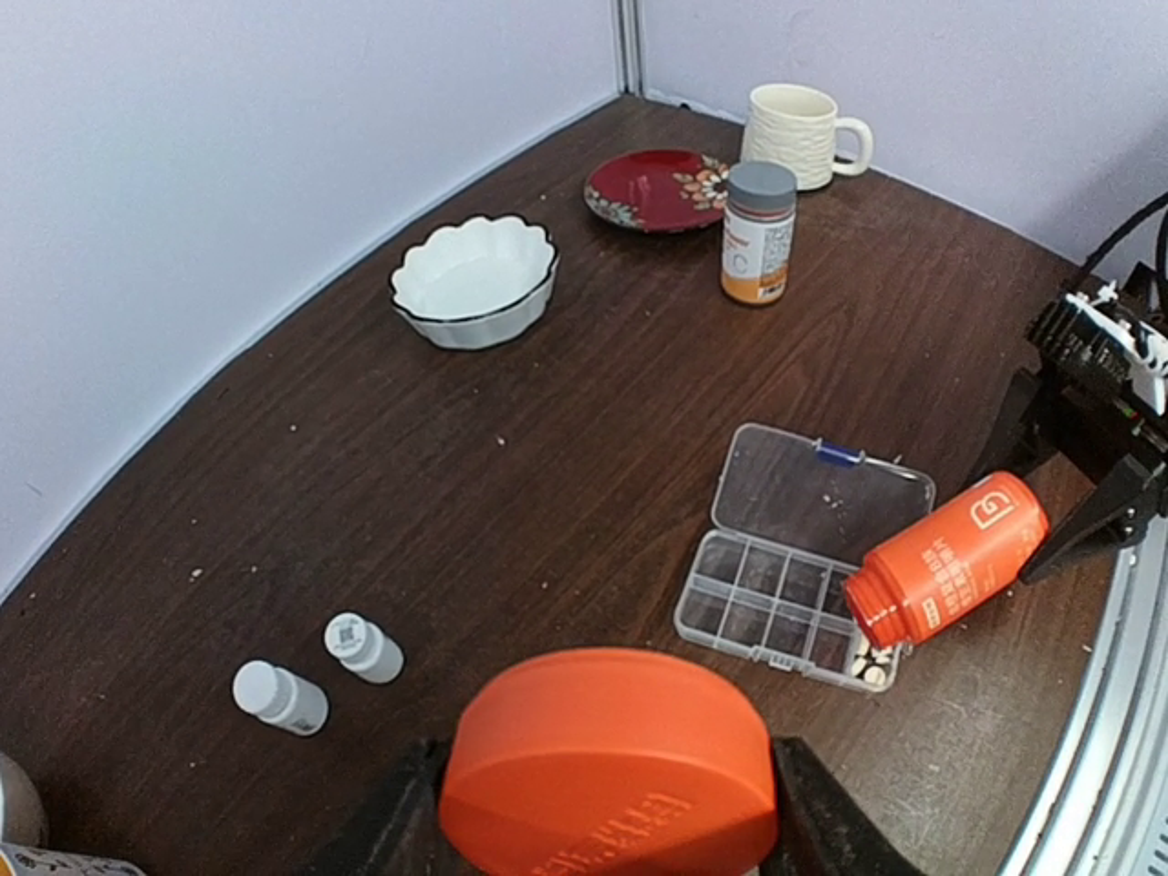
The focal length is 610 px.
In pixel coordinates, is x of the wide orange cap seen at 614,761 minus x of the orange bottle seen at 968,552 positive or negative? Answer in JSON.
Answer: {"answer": "negative"}
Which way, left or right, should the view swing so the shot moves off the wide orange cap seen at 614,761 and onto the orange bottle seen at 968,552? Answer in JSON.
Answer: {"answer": "right"}
